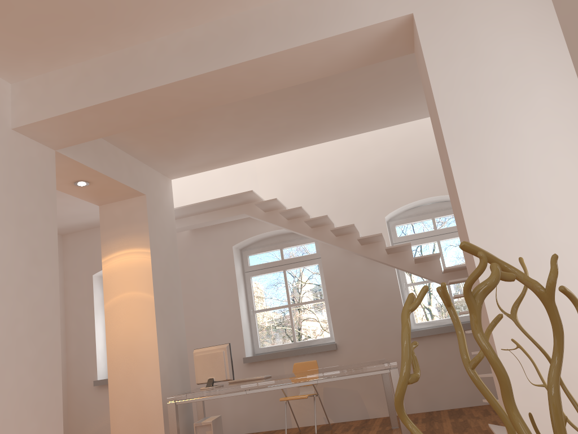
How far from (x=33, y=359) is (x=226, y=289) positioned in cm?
383

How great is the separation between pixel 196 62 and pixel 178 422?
3.34 m

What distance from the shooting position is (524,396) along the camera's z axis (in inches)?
104

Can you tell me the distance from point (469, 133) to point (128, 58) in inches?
99.8

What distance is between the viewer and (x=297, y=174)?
750 centimetres

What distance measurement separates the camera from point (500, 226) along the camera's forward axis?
9.39 ft

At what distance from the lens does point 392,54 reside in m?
3.73

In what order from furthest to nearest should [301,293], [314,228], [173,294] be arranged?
[301,293] → [314,228] → [173,294]

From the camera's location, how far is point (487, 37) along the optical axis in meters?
3.12

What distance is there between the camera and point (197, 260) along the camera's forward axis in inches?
300

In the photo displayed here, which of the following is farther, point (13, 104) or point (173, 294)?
point (173, 294)

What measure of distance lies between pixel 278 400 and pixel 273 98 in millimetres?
4165

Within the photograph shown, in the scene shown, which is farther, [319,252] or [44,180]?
[319,252]

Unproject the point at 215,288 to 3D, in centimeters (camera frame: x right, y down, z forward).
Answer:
(-109, 106, 744)

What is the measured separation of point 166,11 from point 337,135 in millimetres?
2943

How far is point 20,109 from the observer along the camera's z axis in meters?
3.97

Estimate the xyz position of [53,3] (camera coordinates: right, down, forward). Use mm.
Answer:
(-1543, -1396, 3278)

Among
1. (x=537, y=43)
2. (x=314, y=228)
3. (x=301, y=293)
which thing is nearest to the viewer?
(x=537, y=43)

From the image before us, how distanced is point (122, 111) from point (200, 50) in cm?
83

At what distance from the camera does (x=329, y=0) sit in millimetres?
3466

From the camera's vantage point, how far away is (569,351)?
8.67 ft

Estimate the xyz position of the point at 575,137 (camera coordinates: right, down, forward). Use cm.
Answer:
(164, -45, 286)

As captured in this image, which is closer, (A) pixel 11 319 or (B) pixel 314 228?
(A) pixel 11 319
